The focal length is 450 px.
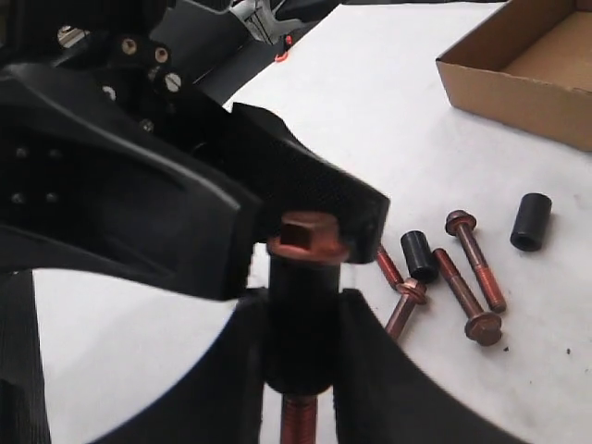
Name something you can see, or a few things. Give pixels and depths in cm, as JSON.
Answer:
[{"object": "black sleeve", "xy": [298, 338], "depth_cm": 10.8}, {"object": "copper bolt", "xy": [308, 239], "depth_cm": 10.5}]

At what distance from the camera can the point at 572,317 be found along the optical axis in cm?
24.1

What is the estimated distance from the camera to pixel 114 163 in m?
0.097

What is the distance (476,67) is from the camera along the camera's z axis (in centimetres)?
40.3

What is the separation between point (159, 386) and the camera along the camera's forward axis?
350 millimetres

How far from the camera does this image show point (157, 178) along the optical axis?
0.095 metres

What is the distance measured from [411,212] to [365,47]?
0.318 meters

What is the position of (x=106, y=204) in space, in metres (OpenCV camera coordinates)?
(-0.043, 0.001, 0.102)

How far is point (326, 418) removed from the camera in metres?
0.267

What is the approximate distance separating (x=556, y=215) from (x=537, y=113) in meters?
0.083

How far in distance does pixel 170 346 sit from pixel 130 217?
0.305 meters

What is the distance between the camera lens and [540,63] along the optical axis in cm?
39.2

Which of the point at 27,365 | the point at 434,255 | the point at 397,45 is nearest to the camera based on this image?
the point at 434,255

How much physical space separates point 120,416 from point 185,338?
71 mm

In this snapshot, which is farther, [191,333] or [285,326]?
[191,333]

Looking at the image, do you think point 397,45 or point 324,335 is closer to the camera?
point 324,335

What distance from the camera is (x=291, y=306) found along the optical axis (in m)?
0.108

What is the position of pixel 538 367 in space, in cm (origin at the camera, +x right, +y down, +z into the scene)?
(12.2, 8.4, 23.2)
